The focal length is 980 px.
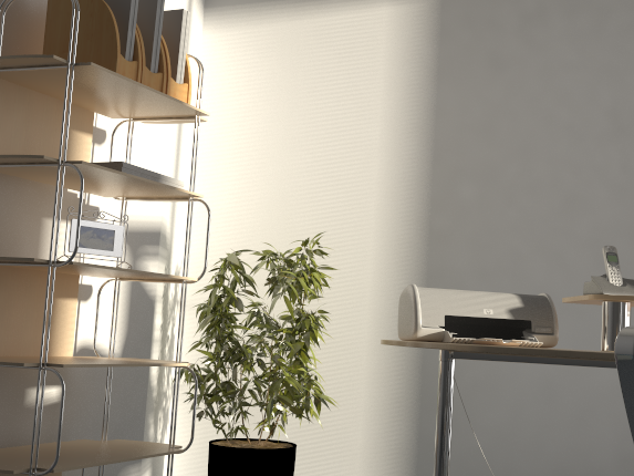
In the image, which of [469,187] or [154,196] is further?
[469,187]

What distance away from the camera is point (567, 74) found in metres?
4.43

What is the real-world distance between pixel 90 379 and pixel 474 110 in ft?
7.00

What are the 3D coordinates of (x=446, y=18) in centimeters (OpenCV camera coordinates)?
(59, -100, 444)

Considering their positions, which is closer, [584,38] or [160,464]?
[160,464]

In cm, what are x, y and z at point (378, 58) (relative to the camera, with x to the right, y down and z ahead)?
(28, -81, 441)

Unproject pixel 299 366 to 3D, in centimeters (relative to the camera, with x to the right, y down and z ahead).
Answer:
(-7, 50, 385)

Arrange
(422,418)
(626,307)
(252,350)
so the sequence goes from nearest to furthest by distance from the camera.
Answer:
(626,307) → (252,350) → (422,418)

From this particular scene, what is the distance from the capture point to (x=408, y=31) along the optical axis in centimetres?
443

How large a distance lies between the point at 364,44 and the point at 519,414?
1791 millimetres

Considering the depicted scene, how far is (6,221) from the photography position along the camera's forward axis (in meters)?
2.84

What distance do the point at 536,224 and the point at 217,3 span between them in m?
1.73

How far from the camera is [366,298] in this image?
4.31 m

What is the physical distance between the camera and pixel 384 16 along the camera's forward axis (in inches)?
174

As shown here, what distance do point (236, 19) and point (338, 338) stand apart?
4.86ft

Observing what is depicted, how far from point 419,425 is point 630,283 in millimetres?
1711

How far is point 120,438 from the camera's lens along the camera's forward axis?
3327 mm

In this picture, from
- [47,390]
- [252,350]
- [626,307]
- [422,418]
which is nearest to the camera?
[626,307]

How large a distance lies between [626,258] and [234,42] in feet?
6.61

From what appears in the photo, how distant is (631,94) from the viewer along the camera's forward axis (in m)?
4.43

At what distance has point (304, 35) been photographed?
441 cm

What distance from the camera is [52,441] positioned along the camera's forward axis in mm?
3033

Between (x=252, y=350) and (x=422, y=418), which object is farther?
(x=422, y=418)
